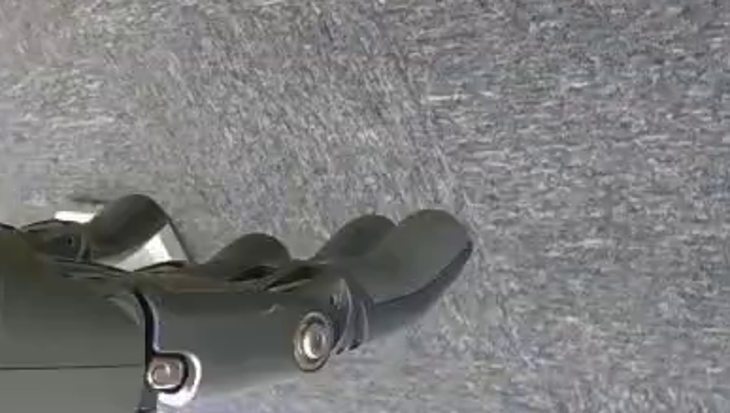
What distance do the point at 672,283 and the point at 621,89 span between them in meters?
0.227

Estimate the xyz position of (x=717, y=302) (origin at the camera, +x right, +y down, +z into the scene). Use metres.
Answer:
(0.334, 0.089, 0.858)

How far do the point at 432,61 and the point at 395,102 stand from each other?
79 millimetres

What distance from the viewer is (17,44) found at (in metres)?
1.221

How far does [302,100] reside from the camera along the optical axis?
38.04 inches

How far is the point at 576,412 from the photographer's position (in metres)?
1.080

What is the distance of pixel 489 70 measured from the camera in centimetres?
80.7

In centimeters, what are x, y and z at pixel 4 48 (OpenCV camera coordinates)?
(-58.7, -25.6, 124.4)

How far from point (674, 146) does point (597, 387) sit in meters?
0.374

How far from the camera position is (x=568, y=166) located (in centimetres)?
83.5

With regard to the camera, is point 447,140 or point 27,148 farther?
point 27,148

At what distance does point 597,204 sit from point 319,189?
1.156 feet

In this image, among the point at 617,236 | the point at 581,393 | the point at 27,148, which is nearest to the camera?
the point at 617,236

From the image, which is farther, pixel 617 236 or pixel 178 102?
pixel 178 102

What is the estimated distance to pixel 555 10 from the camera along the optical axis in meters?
0.731

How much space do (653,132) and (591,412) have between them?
433mm

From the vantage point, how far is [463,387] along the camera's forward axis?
1174 mm

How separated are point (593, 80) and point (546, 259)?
0.243 metres

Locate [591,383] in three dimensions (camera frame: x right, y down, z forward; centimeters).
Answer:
(25.8, 20.4, 103.1)

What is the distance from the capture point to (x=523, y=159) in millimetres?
859

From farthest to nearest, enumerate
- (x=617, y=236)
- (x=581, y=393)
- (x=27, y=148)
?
(x=27, y=148) > (x=581, y=393) > (x=617, y=236)

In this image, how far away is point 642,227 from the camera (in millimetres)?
841
